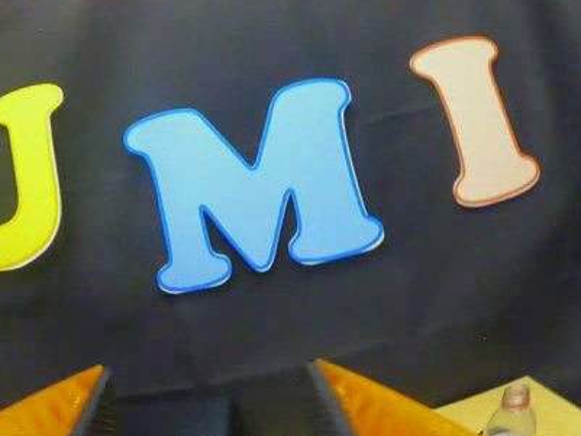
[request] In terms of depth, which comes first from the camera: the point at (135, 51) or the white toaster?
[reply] Can't see any white toaster.
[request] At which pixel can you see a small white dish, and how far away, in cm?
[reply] Not in this picture.
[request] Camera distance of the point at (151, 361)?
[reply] 65.8 cm.
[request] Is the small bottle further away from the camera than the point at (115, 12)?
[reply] No.
